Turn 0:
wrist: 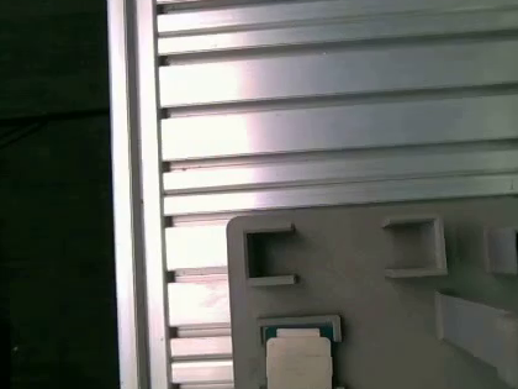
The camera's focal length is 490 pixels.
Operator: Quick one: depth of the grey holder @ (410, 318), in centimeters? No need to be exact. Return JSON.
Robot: {"value_cm": 33}
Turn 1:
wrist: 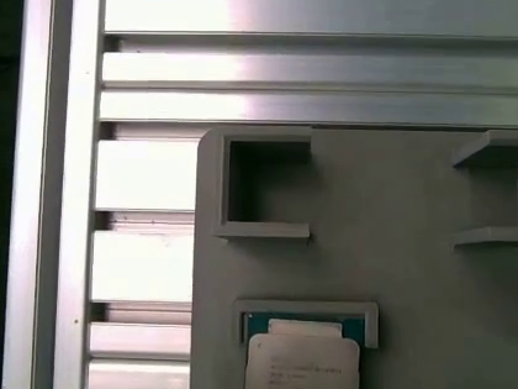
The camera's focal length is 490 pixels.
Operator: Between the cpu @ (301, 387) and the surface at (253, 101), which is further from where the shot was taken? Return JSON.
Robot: {"value": "surface at (253, 101)"}
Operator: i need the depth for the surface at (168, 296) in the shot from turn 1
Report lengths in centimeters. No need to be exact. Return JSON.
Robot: {"value_cm": 21}
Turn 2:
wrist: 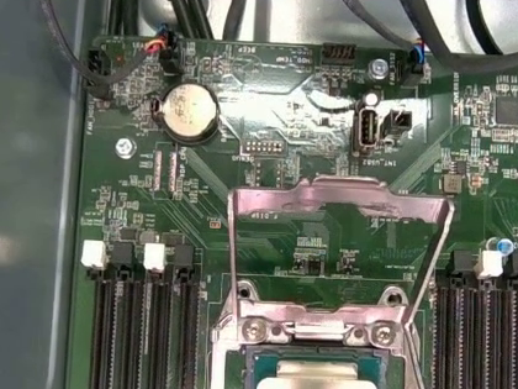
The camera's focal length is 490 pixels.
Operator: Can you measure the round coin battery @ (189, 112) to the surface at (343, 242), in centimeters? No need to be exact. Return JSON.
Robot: {"value_cm": 7}
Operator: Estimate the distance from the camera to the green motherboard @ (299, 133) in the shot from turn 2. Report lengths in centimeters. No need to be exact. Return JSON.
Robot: {"value_cm": 19}
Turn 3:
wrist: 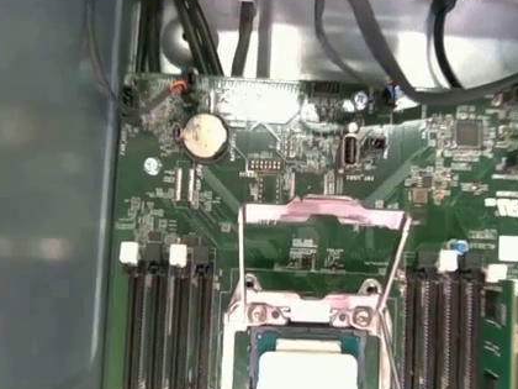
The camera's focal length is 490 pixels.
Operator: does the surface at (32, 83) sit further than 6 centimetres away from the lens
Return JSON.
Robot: {"value": true}
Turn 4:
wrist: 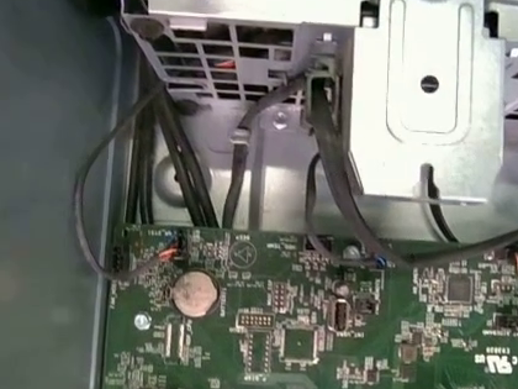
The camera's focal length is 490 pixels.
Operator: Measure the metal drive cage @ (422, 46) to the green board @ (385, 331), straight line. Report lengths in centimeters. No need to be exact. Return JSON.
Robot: {"value_cm": 13}
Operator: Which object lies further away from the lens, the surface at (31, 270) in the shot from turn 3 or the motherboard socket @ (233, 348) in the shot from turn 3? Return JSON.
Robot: {"value": "motherboard socket @ (233, 348) in the shot from turn 3"}
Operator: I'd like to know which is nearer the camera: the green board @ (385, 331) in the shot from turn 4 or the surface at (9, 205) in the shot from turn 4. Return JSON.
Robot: {"value": "surface at (9, 205) in the shot from turn 4"}
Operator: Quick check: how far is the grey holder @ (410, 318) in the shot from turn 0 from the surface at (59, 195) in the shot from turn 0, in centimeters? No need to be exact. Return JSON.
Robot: {"value_cm": 110}
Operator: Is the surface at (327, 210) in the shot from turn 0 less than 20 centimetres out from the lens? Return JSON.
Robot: {"value": false}
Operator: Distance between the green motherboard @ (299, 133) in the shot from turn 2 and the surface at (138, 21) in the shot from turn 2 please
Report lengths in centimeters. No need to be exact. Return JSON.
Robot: {"value_cm": 9}
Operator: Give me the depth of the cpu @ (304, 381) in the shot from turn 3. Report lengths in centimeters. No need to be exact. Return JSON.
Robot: {"value_cm": 21}
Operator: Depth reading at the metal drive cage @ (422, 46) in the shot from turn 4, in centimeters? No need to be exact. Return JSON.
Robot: {"value_cm": 15}
